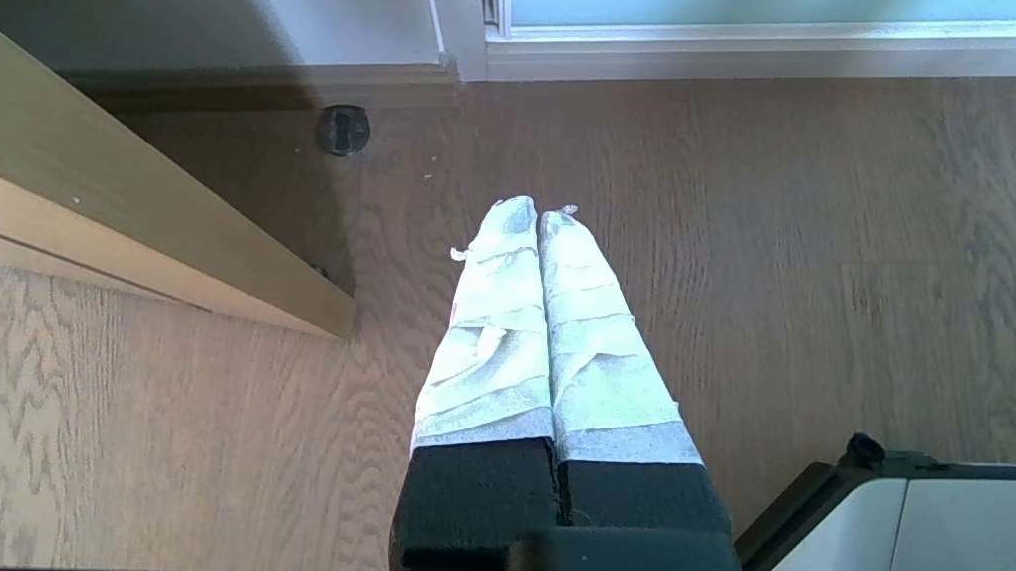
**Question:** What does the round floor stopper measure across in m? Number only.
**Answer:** 0.064

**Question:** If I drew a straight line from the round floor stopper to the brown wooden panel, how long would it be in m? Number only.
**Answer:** 0.543

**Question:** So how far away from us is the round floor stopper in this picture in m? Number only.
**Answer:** 0.761

